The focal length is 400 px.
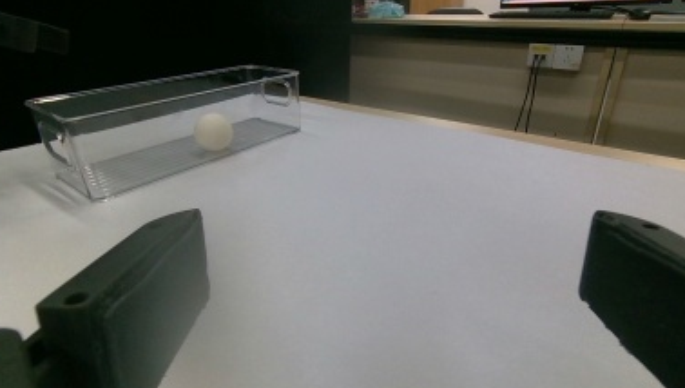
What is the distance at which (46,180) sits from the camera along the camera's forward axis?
39.0 centimetres

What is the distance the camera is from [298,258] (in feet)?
0.847

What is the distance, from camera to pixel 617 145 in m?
1.345

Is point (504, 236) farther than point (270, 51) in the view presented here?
No

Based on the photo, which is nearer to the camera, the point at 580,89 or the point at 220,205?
the point at 220,205

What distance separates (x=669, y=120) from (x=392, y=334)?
58.73 inches

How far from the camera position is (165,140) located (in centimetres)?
37.2

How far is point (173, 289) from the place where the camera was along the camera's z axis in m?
0.074

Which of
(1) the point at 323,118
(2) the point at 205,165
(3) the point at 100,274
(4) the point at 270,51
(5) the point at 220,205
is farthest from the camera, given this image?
(4) the point at 270,51

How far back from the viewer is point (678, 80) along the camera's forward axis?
3.881 feet

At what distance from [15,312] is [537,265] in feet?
0.996

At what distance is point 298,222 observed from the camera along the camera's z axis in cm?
29.9

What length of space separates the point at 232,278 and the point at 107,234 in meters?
0.118

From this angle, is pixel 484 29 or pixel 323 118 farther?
pixel 484 29

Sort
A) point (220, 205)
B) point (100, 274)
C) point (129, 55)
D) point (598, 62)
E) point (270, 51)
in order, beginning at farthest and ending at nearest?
point (598, 62), point (270, 51), point (129, 55), point (220, 205), point (100, 274)

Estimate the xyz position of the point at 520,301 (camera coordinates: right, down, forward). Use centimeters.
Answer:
(9.8, 5.9, 21.2)

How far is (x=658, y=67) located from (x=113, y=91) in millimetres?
1496

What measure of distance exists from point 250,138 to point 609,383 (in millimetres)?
392

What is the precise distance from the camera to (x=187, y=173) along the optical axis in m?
0.393

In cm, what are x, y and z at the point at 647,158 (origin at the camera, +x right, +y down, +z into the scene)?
(34.0, -3.9, 42.3)

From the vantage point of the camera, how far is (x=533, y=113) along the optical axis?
1.478 m

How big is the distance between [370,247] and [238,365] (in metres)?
0.114

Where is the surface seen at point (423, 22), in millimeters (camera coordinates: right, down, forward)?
(328, -693, 1585)
